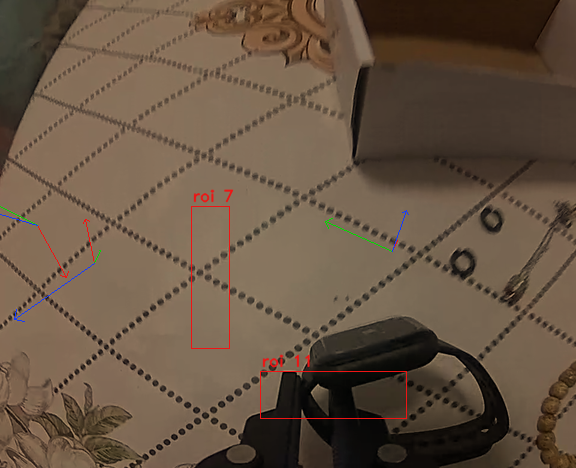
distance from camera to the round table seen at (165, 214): 189 millimetres
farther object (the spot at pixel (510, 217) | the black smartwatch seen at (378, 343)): the spot at pixel (510, 217)
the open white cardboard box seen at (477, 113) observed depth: 158 millimetres
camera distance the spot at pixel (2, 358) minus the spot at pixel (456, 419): 26 millimetres
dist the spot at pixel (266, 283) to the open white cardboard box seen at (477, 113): 133 millimetres
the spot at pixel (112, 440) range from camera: 147 millimetres
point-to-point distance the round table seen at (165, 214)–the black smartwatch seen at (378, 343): 131 millimetres
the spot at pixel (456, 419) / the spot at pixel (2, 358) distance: 256 millimetres
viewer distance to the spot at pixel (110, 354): 163 millimetres
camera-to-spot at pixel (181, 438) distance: 146 millimetres
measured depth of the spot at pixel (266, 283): 170 millimetres
